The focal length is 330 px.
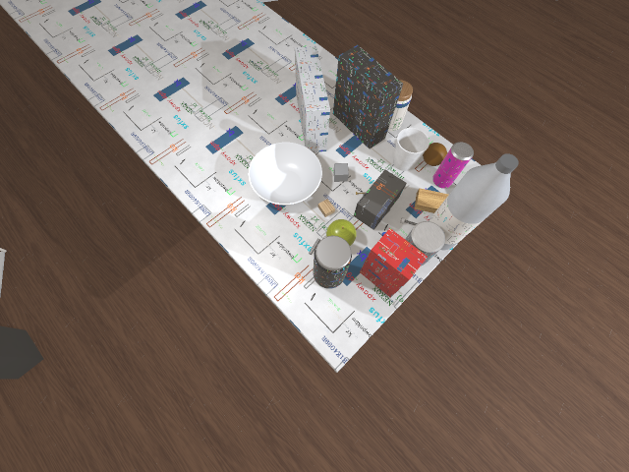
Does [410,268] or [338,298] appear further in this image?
[338,298]

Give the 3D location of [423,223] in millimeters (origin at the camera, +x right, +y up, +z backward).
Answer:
(239, 27, -737)

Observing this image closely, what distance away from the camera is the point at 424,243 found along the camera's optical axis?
71.9 centimetres

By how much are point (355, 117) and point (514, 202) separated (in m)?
1.096

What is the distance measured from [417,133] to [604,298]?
1.235m

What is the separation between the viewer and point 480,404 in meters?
1.253

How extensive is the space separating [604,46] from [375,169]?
84.97 inches

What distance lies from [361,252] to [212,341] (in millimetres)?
808

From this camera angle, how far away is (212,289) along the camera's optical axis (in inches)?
55.12

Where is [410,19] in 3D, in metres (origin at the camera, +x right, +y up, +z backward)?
(0.596, 1.348, -2.082)

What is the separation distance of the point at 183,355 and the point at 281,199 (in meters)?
0.821

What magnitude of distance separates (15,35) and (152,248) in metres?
1.675

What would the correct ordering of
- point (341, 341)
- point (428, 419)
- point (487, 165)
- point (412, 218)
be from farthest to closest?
point (428, 419)
point (412, 218)
point (341, 341)
point (487, 165)

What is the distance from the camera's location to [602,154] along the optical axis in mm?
1711

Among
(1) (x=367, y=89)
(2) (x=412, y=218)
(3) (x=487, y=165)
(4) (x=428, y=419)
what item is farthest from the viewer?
(4) (x=428, y=419)

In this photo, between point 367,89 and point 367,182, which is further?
point 367,182

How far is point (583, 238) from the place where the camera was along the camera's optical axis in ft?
5.010

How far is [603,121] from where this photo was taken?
5.895 ft

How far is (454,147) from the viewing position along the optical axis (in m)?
0.789

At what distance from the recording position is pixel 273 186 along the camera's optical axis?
888mm

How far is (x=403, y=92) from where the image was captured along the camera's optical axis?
33.73 inches

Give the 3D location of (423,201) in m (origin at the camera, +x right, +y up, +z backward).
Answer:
(0.278, 0.089, -0.856)

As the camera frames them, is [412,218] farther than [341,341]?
Yes
